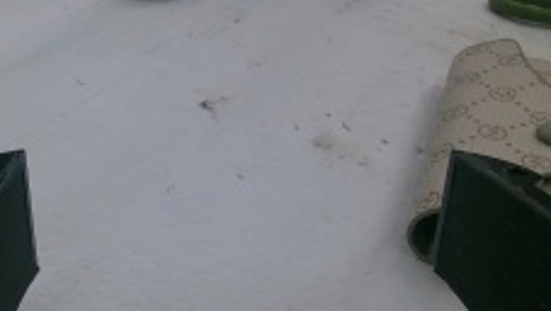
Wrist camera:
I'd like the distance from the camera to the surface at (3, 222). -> 8.3cm
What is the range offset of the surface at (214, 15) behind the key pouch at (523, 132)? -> 9.7cm
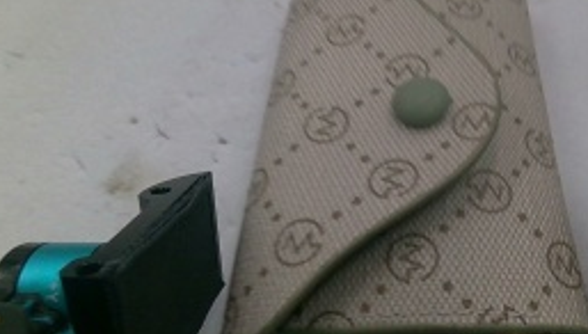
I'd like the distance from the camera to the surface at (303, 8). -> 11.9cm
